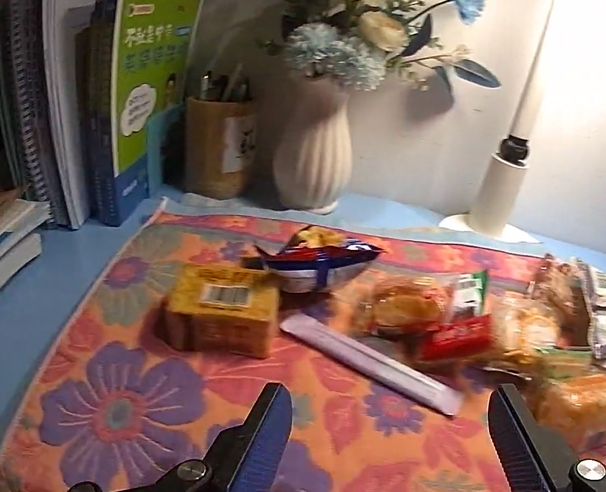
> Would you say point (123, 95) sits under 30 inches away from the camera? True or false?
true
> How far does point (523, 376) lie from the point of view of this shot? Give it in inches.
It's about 9.4 inches away.
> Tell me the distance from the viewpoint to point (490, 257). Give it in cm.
The depth is 37.6 centimeters.
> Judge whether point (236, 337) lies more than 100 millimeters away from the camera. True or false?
true
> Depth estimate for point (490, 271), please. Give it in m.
Looks like 0.363 meters.
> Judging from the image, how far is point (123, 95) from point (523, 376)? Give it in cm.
approx 43.9 centimeters
